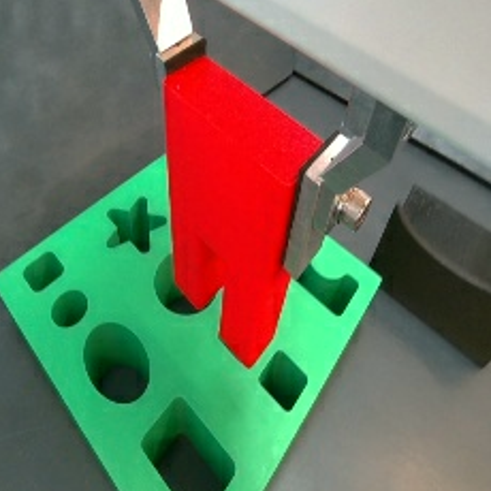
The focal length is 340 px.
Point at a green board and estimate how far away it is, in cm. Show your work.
Location: (97, 302)
Opposite edges: (17, 259), (301, 420)
Apparent size = √((301 − 17)² + (420 − 259)²) = 326 px
Actual size ≈ 24.4 cm
Depth = focal length × actual size / apparent size = 340 × 24.4 / 326 = 25.4 cm
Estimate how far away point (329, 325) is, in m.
0.261
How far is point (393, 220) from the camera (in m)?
0.311
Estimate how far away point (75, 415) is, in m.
0.215
